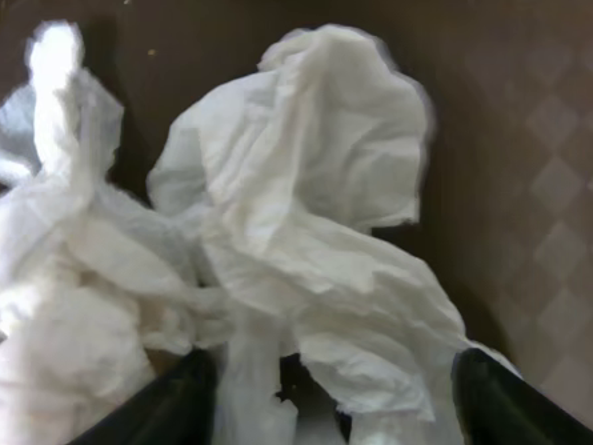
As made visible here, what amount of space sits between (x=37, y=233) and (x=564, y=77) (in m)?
0.13

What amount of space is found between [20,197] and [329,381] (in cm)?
6.3

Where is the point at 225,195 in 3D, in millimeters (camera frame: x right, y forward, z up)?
(-12, 77, 5)

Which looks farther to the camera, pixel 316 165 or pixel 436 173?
pixel 436 173

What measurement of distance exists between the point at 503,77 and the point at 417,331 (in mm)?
74

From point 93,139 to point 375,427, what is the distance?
3.15 inches

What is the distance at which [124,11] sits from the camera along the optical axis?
0.11 meters

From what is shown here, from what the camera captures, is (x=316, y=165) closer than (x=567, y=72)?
Yes

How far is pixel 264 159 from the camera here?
76 mm

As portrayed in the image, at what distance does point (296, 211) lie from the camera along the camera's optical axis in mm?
79

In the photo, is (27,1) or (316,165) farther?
(27,1)

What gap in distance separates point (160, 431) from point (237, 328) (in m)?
0.02

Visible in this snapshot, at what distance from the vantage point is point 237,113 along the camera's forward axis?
80 millimetres

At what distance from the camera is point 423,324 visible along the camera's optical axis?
8.5 centimetres

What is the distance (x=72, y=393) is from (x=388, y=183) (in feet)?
0.23

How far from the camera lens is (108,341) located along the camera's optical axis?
0.247 ft

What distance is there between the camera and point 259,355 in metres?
0.09

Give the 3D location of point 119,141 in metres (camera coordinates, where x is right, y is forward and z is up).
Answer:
(-0.042, 0.106, 0.019)

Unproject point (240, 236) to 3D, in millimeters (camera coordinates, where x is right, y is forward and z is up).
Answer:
(-10, 77, -2)

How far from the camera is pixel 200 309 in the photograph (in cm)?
8.4

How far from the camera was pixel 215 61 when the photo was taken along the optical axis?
0.11m
